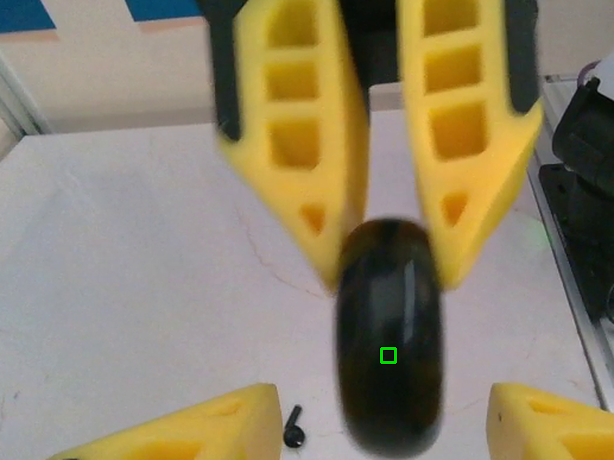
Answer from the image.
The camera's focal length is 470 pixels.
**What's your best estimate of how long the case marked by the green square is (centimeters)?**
I'd say 4.5 centimetres.

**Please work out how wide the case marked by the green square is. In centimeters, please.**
About 1.8 centimetres across.

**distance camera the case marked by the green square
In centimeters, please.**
That's 7.6 centimetres.

